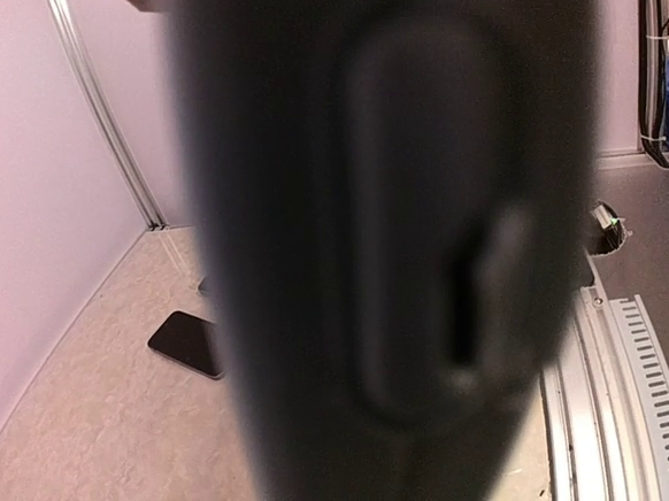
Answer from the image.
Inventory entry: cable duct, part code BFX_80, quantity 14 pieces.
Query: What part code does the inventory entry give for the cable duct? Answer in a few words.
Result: Part code BFX_80
Query: Hey, is the black phone near column 186, row 344 within 60cm of your fingertips right now? (yes/no)
Result: yes
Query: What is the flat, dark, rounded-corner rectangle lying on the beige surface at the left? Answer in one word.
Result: Phone
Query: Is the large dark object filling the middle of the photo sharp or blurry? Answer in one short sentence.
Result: The large dark object is blurry.
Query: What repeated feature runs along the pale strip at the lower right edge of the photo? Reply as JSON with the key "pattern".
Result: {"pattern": "row of slots"}
